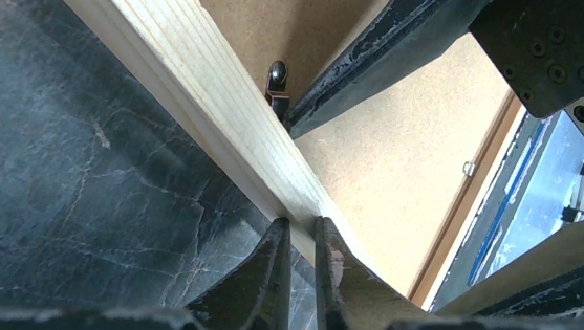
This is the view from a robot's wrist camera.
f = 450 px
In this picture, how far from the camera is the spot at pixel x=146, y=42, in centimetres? 8.4 cm
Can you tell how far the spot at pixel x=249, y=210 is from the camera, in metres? 0.151 m
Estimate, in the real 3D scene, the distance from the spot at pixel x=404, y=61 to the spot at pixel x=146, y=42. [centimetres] 7.4 cm
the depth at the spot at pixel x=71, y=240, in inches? 4.2 in
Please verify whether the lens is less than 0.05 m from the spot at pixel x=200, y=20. no
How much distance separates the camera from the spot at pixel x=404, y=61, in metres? 0.129 m
